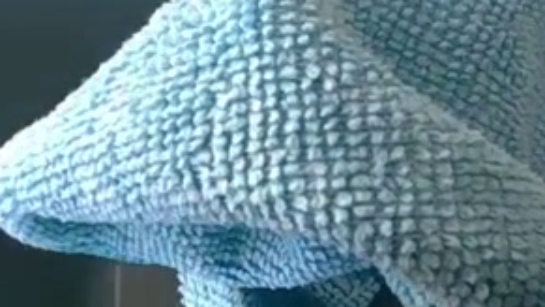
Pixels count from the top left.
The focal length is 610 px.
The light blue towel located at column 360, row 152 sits 0.075 m from the camera.
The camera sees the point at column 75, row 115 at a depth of 0.095 m.
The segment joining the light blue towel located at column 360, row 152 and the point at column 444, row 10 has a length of 0.029 m.
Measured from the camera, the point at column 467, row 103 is 0.087 m away.
